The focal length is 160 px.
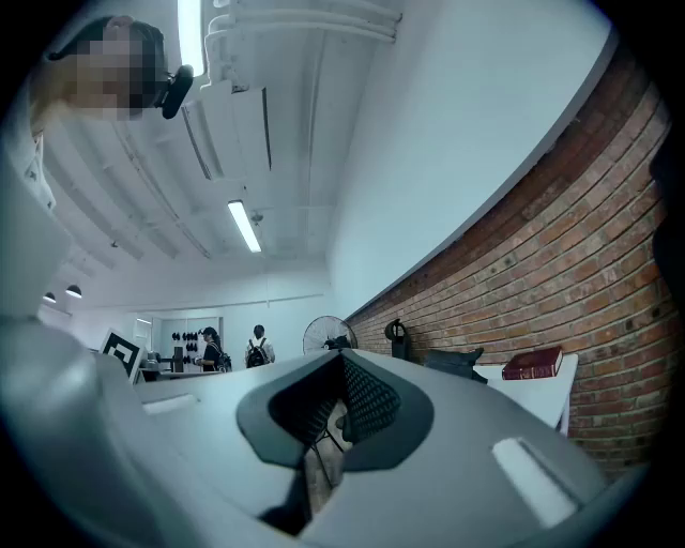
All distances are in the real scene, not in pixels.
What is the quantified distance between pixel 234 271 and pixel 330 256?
2.169 meters

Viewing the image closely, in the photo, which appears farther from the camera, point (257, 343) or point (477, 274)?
point (257, 343)

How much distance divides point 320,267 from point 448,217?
318.1 cm

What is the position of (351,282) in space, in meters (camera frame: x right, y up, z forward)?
(0.112, -0.165, 2.168)

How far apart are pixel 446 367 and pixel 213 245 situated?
407.0 cm

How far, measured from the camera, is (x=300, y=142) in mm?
1543

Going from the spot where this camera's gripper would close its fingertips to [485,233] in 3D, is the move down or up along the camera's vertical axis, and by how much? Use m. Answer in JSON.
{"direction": "up", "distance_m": 0.222}

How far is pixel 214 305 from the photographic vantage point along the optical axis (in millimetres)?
2834

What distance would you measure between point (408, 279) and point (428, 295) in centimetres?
24.0

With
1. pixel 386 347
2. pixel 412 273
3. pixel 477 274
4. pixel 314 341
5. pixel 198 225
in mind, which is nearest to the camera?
pixel 477 274

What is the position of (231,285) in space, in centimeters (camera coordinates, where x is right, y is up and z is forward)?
(-240.9, -33.4, 307.4)

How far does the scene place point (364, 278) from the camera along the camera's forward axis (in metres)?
1.736

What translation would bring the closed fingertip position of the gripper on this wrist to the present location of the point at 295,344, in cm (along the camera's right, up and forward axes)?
(-90.6, -138.2, 277.8)

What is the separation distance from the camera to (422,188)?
2.584 feet

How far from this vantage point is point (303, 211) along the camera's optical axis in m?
2.503

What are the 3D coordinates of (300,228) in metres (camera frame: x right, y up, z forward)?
(-0.791, 0.760, 2.858)

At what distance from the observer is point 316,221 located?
275.6 centimetres

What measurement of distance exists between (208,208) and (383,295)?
296.4 centimetres

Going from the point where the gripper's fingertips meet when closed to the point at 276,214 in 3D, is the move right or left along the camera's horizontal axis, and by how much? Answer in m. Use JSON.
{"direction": "left", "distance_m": 1.077}

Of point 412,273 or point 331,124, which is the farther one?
point 331,124

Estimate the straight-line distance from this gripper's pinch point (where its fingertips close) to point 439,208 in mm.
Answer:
846

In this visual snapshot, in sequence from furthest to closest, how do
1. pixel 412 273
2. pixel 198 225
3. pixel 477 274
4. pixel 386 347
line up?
pixel 198 225, pixel 386 347, pixel 412 273, pixel 477 274

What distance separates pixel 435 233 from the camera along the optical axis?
76.1cm

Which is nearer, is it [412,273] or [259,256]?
[412,273]

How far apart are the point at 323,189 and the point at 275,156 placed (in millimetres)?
802

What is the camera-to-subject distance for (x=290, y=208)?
2391 mm

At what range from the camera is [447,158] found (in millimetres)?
583
